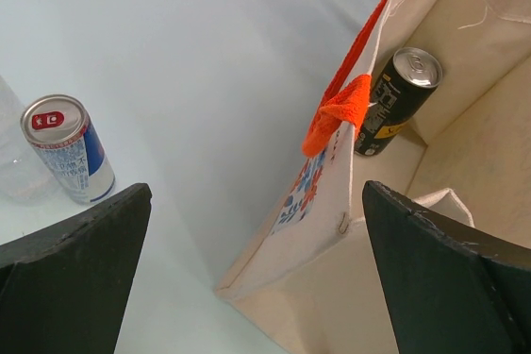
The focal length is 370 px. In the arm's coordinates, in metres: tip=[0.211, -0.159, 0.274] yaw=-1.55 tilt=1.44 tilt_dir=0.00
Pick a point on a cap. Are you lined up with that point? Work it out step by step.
Cap: at (414, 63)
Going straight down, the gripper lands at: (226, 299)
Gap right in the picture ≈ 0.179 m
Gap up in the picture ≈ 0.207 m
Picture right, in the arm's axes = (cos(yaw), sin(yaw)) = (cos(-1.55), sin(-1.55)) = (0.021, -1.000)
Picture up, in the arm's axes = (-sin(yaw), cos(yaw)) = (1.000, 0.021)
Move = gap right × picture right + gap up × picture up = 0.179 × (0.021, -1.000) + 0.207 × (1.000, 0.021) = (0.211, -0.175) m
Target = tip + move = (0.211, -0.159) + (0.211, -0.175) = (0.422, -0.334) m
Length of the move = √(0.211² + (-0.175)²) = 0.274 m
Lined up (within 0.02 m)? 0.274 ≥ 0.02, so no
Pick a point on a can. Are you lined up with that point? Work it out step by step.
Can: at (56, 124)
Going straight down, the gripper lands at: (226, 299)
Gap right in the picture ≈ -0.153 m
Gap up in the picture ≈ 0.114 m
Picture right, in the arm's axes = (cos(yaw), sin(yaw)) = (cos(-1.55), sin(-1.55)) = (0.021, -1.000)
Picture up, in the arm's axes = (-sin(yaw), cos(yaw)) = (1.000, 0.021)
Move = gap right × picture right + gap up × picture up = -0.153 × (0.021, -1.000) + 0.114 × (1.000, 0.021) = (0.111, 0.155) m
Target = tip + move = (0.211, -0.159) + (0.111, 0.155) = (0.322, -0.004) m
Length of the move = √(0.111² + 0.155²) = 0.191 m
Lined up (within 0.02 m)? 0.191 ≥ 0.02, so no
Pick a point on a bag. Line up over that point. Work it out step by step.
Bag: at (473, 1)
Going straight down, the gripper lands at: (226, 299)
Gap right in the picture ≈ 0.207 m
Gap up in the picture ≈ 0.222 m
Picture right, in the arm's axes = (cos(yaw), sin(yaw)) = (cos(-1.55), sin(-1.55)) = (0.021, -1.000)
Picture up, in the arm's axes = (-sin(yaw), cos(yaw)) = (1.000, 0.021)
Move = gap right × picture right + gap up × picture up = 0.207 × (0.021, -1.000) + 0.222 × (1.000, 0.021) = (0.226, -0.202) m
Target = tip + move = (0.211, -0.159) + (0.226, -0.202) = (0.437, -0.361) m
Length of the move = √(0.226² + (-0.202)²) = 0.303 m
Lined up to begin with (within 0.02 m)? 0.303 ≥ 0.02, so no
